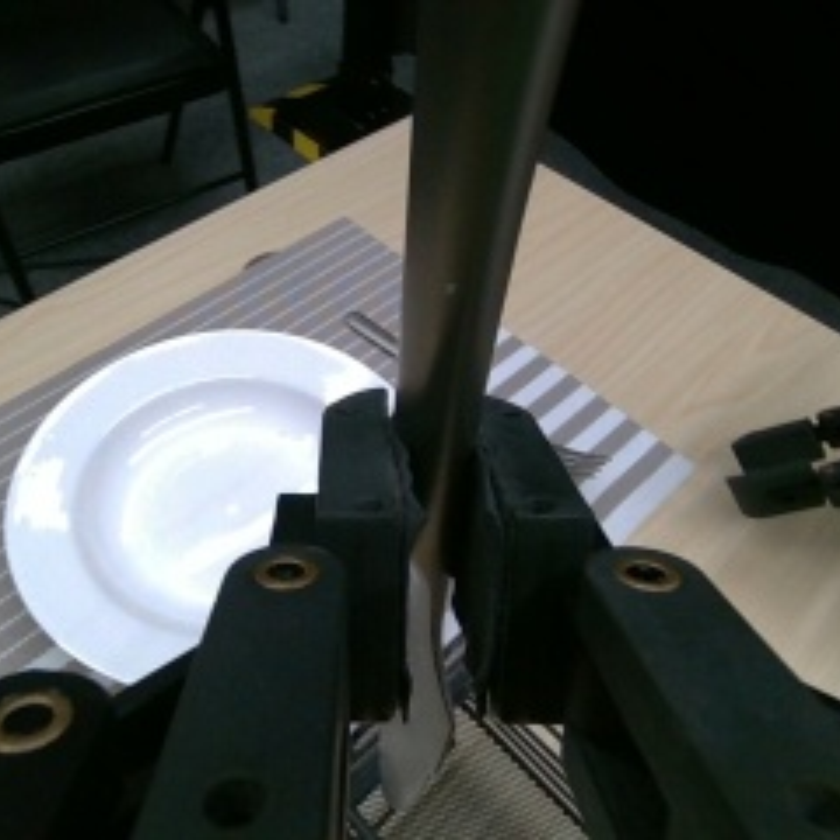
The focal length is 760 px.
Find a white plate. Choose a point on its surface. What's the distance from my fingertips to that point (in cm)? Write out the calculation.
Where the fingertips would meet: pixel (425, 470), depth ≈ 11.4 cm
White plate: pixel (166, 453), depth ≈ 41.7 cm
Ahead = object depth - fingertip depth = 41.7 - 11.4 = 30.3 cm
Right of the fingertips ≈ -11.6 cm
Down from the fingertips ≈ 1.0 cm
Straight-line distance = sqrt(ahead^2 + right^2 + down^2) = sqrt(30.3^2 + (-11.6)^2 + 1.0^2) = 32.5 cm
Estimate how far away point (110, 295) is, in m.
0.51
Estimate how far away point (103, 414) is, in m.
0.41
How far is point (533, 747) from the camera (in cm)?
33.6
